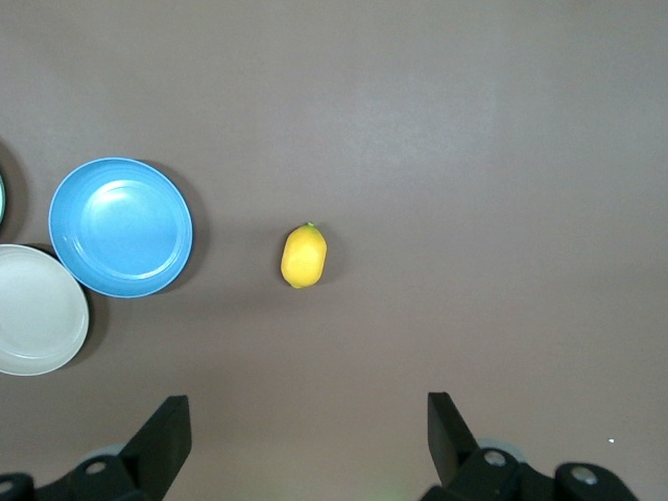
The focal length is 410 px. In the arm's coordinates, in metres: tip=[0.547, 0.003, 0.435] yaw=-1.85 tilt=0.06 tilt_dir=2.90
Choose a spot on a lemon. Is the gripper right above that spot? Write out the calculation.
Lemon: pixel (304, 257)
Spot straight below the gripper: (324, 247)
Offset right in the picture ≈ -0.026 m
Offset up in the picture ≈ -0.010 m
Picture right, in the arm's axes = (cos(yaw), sin(yaw)) = (cos(-1.85), sin(-1.85)) = (-0.276, -0.961)
Picture up, in the arm's axes = (-sin(yaw), cos(yaw)) = (0.961, -0.276)
Move = offset right · picture right + offset up · picture up = -0.026 · (-0.276, -0.961) + (-0.010) · (0.961, -0.276) = (-0.002, 0.028) m
Target = tip + move = (0.547, 0.003) + (-0.002, 0.028) = (0.545, 0.031) m
Distance to move = √((-0.002)² + 0.028²) = 0.028 m
Lined up (within 0.02 m)? 0.028 ≥ 0.02, so no
